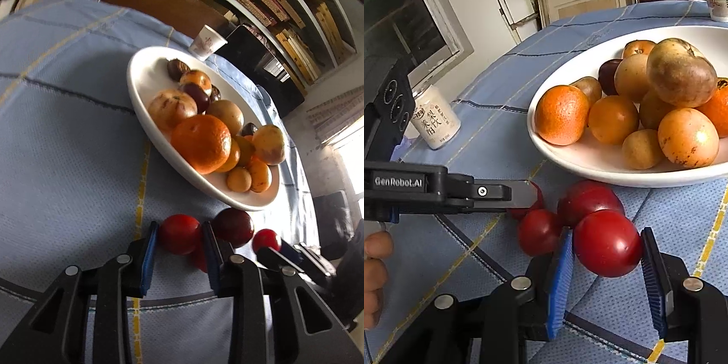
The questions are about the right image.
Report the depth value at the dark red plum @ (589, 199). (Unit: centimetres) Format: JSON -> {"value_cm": 14.3}
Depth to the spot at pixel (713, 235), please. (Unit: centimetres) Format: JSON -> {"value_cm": 12.6}
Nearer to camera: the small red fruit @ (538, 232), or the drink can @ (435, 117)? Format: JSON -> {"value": "small red fruit"}
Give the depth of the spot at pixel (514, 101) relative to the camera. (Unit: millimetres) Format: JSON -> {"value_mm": 371}
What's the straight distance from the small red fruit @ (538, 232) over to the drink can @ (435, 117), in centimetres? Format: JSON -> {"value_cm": 28.5}
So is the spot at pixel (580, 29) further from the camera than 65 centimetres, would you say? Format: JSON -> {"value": false}
